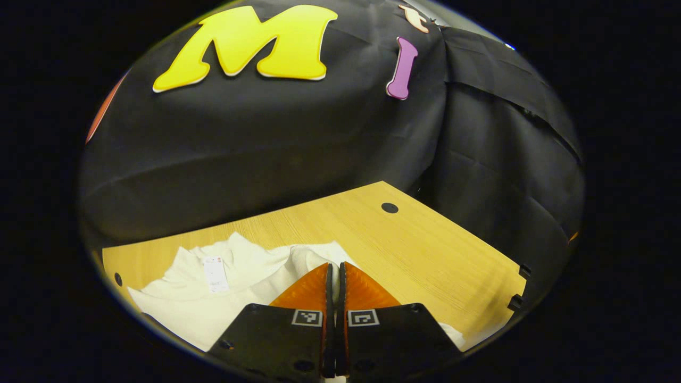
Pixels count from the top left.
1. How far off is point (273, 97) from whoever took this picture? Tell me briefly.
24.7 centimeters.
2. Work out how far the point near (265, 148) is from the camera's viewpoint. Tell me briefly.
30.3 centimeters or so.
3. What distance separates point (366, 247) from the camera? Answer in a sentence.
Point (366, 247) sits about 32.7 centimeters away.
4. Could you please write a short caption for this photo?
Gripper above a table by a black backdrop
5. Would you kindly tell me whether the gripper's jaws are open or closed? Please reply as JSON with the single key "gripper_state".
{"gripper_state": "closed"}
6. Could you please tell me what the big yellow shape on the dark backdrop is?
A letter M
